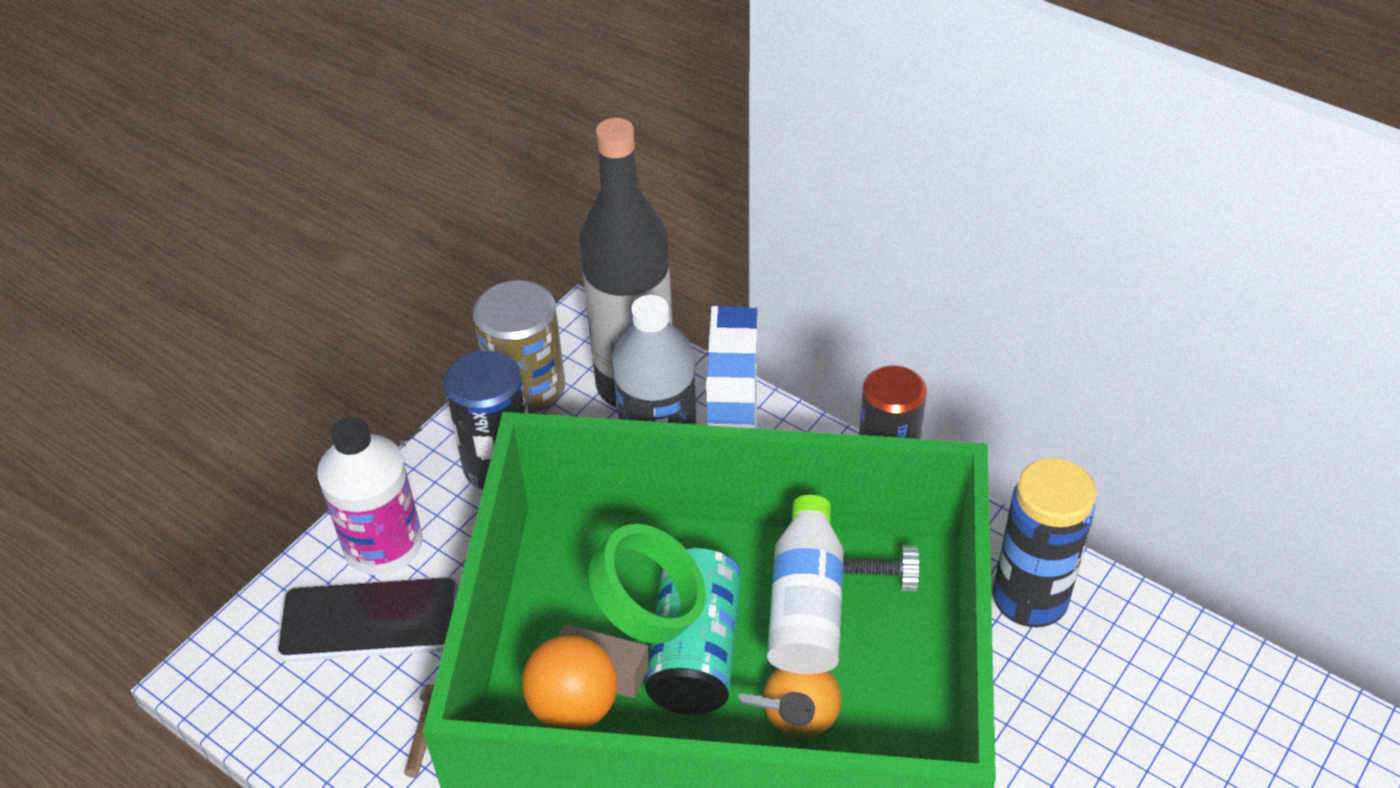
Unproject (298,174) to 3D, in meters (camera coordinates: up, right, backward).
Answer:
(0.422, -0.771, -2.960)

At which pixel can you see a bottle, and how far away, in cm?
(806, 591), 115.7 cm

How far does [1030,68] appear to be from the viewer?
57.04 inches

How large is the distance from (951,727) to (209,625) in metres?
0.62

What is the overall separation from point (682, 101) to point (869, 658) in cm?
200.4

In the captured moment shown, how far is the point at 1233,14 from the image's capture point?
323.6cm

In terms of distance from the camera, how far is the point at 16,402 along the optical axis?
2.58 meters

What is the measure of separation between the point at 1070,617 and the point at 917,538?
14.4 centimetres

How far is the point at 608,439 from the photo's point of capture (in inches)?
50.36

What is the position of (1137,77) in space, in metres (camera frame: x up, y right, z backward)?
(0.284, 0.393, -1.383)

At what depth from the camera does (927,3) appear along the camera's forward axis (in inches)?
58.05

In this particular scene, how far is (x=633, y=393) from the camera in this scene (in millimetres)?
1300

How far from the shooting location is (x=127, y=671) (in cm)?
222.9

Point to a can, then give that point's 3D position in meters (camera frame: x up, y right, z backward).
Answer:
[524, 337], at (0.050, -0.155, -1.361)

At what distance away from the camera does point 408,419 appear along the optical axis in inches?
99.93

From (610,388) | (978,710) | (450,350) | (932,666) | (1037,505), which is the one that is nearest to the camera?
(978,710)

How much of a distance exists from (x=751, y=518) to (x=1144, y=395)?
52.4 centimetres

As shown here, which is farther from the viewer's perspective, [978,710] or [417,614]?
[417,614]

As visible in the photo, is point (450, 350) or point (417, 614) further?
point (450, 350)
